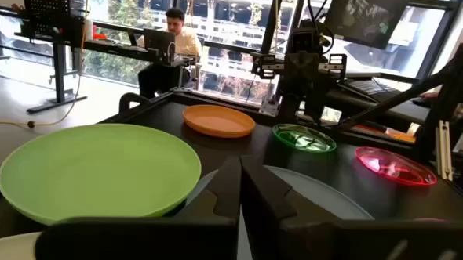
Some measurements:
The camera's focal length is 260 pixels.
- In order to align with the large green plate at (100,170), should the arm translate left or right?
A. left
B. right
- A
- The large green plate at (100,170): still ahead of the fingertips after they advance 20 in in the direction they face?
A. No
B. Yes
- A
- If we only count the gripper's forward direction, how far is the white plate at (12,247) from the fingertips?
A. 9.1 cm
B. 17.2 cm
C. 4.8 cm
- A
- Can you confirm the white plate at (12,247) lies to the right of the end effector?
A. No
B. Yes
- A
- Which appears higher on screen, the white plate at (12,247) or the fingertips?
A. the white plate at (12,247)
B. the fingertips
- B
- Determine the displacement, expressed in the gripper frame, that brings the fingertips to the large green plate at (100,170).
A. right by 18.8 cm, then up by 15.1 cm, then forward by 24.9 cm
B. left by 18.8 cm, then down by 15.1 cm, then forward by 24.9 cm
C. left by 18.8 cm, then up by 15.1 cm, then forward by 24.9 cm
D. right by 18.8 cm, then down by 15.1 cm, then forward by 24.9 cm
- B
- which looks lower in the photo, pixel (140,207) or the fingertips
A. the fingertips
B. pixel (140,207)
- B
